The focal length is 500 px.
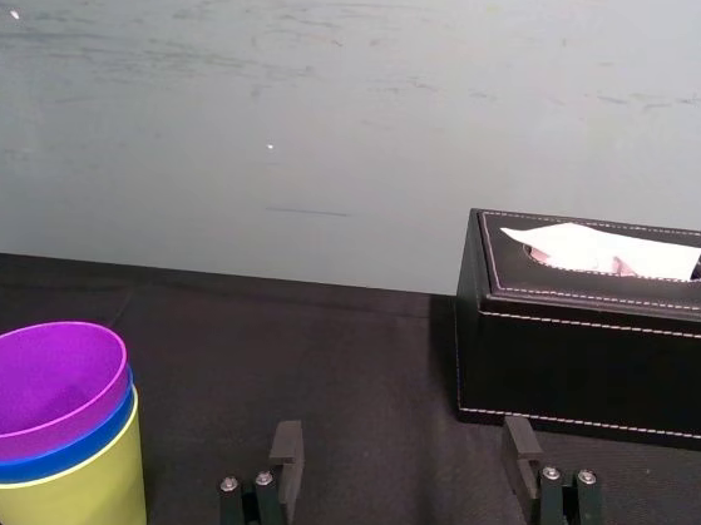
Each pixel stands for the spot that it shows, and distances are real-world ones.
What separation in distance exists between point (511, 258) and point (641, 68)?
40.8 cm

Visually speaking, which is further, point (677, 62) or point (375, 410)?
point (677, 62)

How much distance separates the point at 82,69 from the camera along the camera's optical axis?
655 millimetres

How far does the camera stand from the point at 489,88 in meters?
0.587

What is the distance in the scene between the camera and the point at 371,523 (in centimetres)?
24.8

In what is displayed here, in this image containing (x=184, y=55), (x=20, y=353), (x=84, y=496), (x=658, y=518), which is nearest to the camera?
(x=84, y=496)

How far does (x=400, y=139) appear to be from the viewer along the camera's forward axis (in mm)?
633

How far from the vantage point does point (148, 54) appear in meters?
0.632

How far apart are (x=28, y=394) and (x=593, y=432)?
30.7cm

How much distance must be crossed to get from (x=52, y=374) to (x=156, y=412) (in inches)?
3.94

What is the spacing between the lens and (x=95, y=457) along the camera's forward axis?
0.182m

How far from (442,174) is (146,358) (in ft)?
1.432

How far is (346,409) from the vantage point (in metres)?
0.316

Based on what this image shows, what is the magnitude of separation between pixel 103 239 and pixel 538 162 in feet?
2.125

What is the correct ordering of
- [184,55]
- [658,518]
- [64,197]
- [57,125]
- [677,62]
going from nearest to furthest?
1. [658,518]
2. [677,62]
3. [184,55]
4. [57,125]
5. [64,197]

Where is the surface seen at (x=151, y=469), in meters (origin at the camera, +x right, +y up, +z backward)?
(-0.110, -0.114, -0.272)

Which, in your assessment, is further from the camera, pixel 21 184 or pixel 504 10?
pixel 21 184

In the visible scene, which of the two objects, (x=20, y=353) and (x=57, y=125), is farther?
(x=57, y=125)

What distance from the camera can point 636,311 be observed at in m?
0.256

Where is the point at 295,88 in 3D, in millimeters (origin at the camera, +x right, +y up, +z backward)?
(-68, 217, -624)

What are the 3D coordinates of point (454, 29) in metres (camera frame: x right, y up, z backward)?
(0.119, 0.266, -0.564)

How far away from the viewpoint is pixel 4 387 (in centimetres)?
20.8

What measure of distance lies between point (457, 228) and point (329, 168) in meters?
0.193
